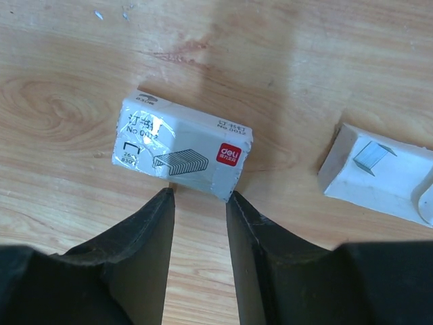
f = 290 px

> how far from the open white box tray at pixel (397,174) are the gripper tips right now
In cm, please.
10 cm.
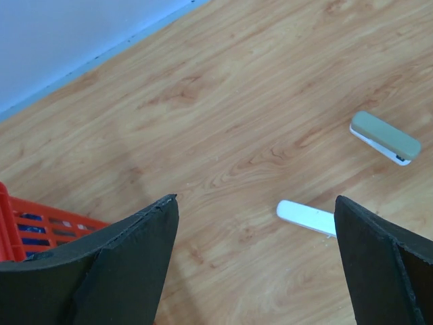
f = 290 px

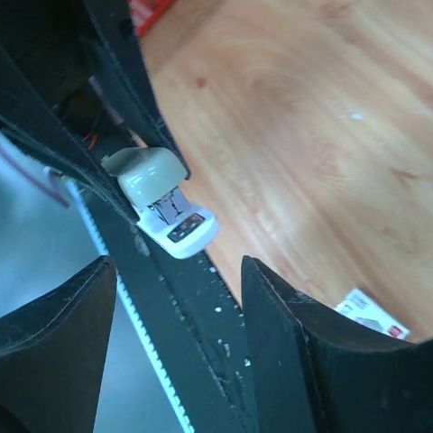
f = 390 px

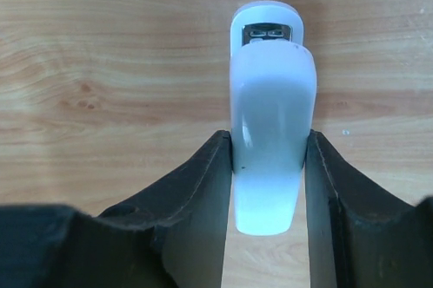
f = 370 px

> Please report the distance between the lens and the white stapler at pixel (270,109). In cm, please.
12 cm.
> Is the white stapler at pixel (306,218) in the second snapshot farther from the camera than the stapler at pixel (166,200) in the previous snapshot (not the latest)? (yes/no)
Yes.
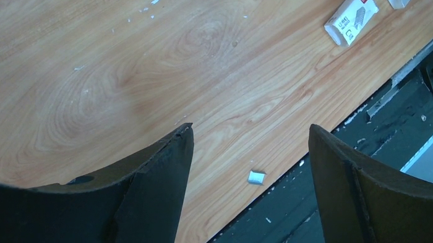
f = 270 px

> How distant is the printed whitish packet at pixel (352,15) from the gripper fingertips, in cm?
19 cm.
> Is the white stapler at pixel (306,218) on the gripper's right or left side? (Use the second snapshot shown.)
Right.
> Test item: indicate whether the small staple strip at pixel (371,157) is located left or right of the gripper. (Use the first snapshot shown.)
Right.
